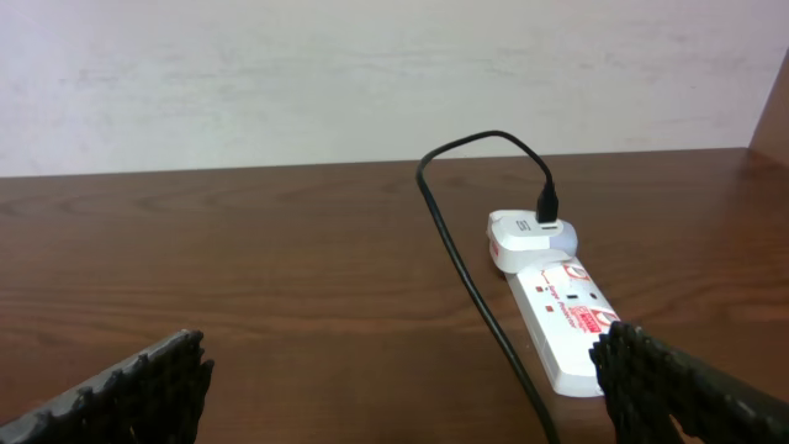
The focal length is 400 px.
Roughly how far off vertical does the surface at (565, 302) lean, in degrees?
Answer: About 83°
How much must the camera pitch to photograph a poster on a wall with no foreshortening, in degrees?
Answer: About 31°
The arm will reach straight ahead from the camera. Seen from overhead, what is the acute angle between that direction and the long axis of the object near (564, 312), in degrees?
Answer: About 7°
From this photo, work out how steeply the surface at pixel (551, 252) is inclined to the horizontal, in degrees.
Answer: About 70°
